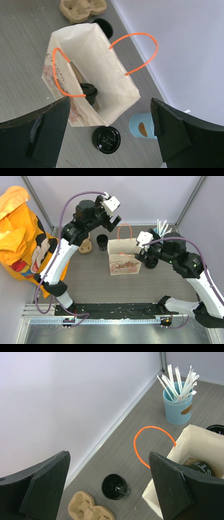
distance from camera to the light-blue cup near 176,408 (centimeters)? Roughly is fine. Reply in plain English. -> In camera coordinates, the light-blue cup near 176,408 has a depth of 53 centimeters.
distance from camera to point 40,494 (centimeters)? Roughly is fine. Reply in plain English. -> In camera coordinates, point 40,494 has a depth of 9 centimeters.
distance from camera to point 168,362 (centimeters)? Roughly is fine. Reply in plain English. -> In camera coordinates, point 168,362 has a depth of 79 centimeters.
